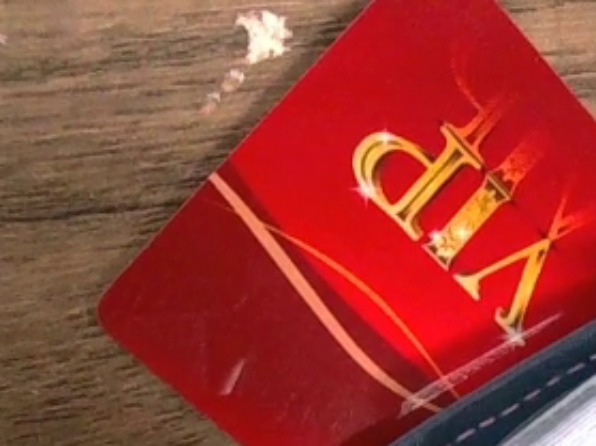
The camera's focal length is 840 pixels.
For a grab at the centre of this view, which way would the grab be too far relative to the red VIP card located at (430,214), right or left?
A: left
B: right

A

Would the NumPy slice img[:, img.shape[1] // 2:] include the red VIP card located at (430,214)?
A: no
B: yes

B

